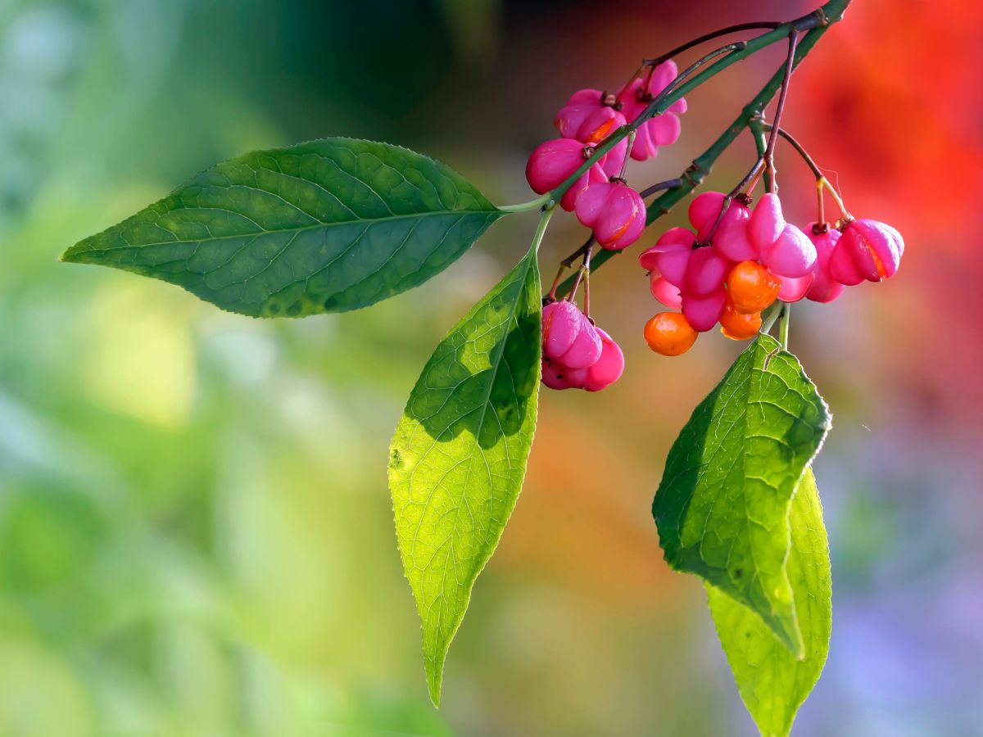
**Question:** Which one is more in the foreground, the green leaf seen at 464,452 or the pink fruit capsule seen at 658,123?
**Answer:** The green leaf

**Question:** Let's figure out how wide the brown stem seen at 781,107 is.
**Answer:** ~1 mm

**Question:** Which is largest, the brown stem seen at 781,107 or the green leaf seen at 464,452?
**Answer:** The green leaf

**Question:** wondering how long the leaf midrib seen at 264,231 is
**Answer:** ~50 mm

